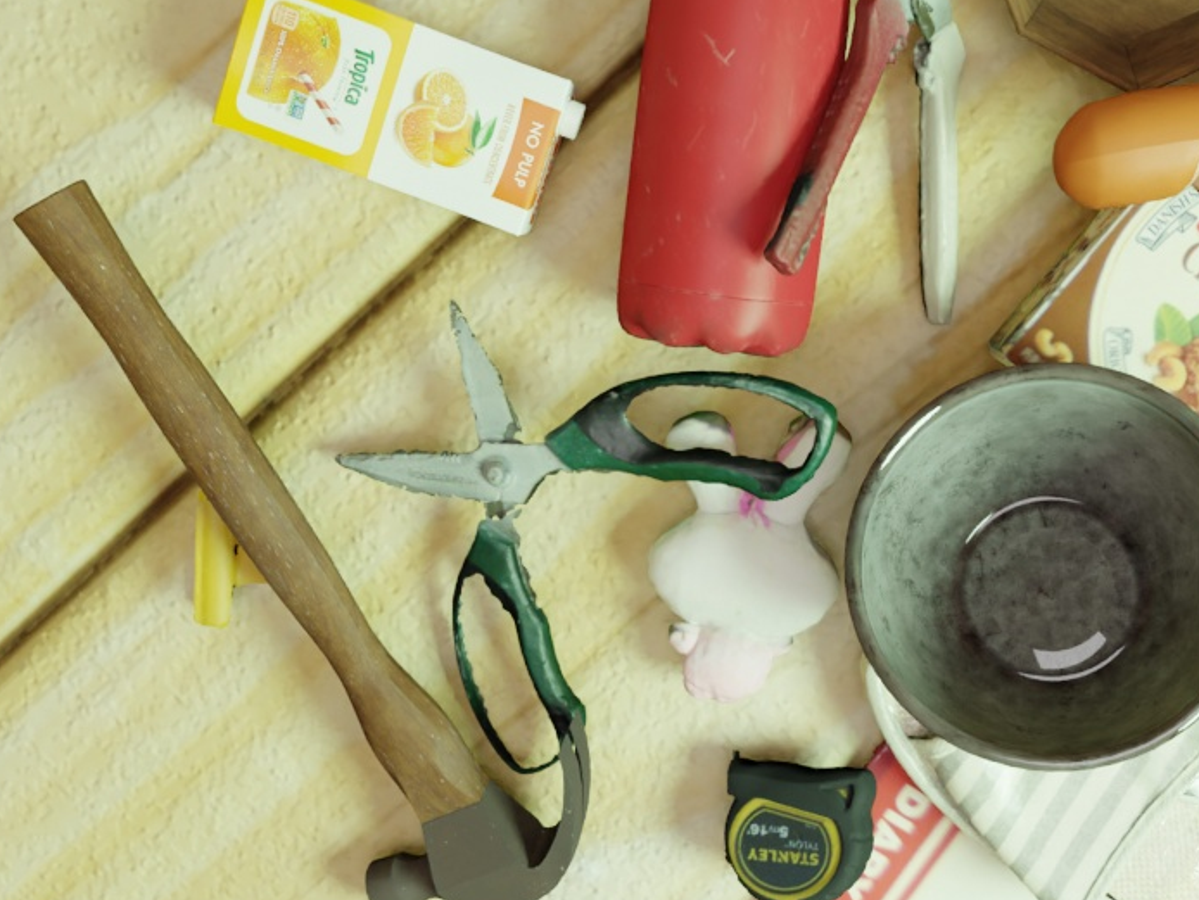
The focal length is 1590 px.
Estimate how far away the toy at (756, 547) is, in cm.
63.0
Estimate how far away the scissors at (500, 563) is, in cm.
61.5
